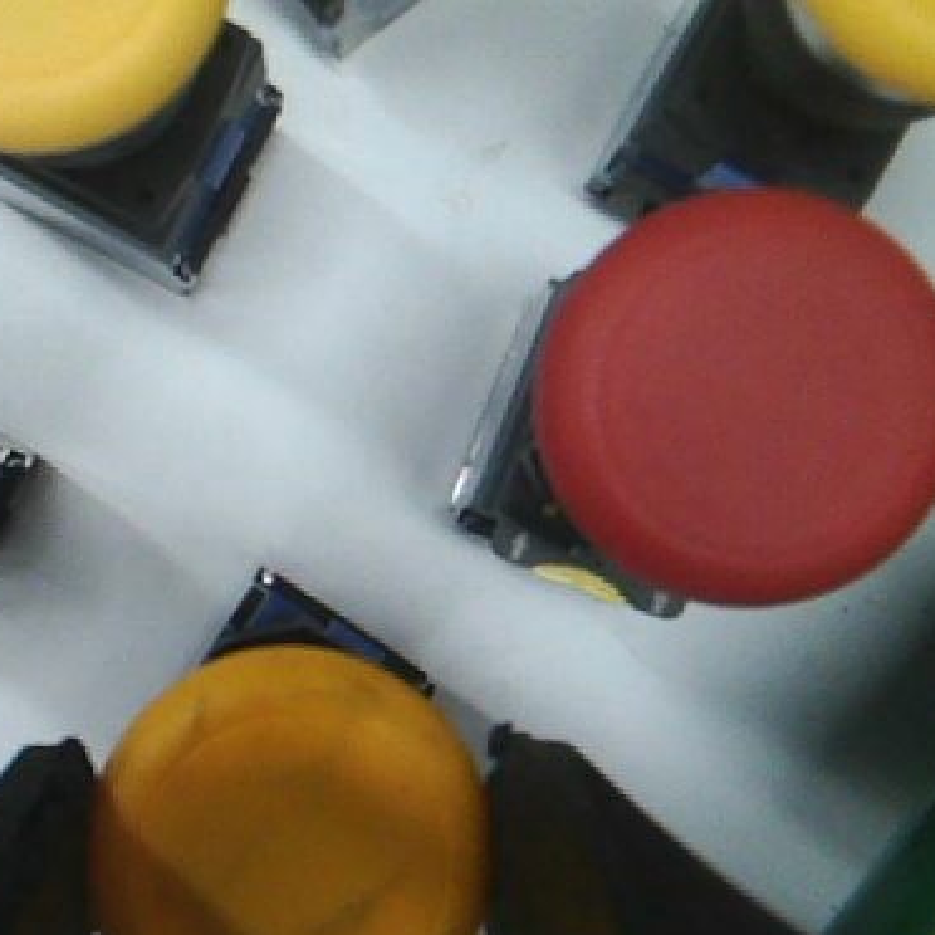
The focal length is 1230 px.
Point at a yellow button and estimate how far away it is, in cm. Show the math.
Position in the image: (287, 865)
Opposite edges: (94, 852), (486, 852)
Apparent size = 486 - 94 = 392 px
Actual size ~ 3.7 cm
Depth = focal length * actual size / apparent size = 1230 * 3.7 / 392 = 11.6 cm
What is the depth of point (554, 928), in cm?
10.3
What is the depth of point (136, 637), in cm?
18.8
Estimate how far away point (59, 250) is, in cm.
18.7
